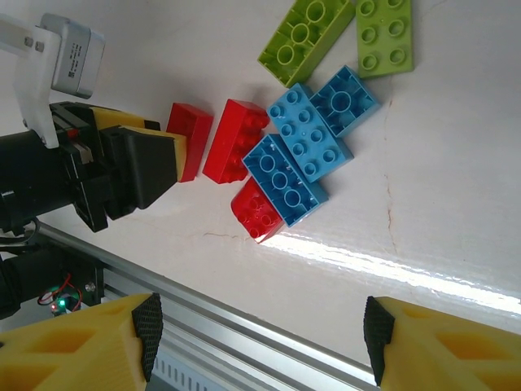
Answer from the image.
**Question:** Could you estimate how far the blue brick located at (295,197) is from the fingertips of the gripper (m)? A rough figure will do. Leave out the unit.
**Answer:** 0.15

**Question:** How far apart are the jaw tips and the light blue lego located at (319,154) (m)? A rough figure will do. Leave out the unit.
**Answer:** 0.14

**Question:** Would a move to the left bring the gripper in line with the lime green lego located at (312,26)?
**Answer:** no

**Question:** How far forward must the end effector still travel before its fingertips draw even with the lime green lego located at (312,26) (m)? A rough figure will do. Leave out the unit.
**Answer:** 0.17

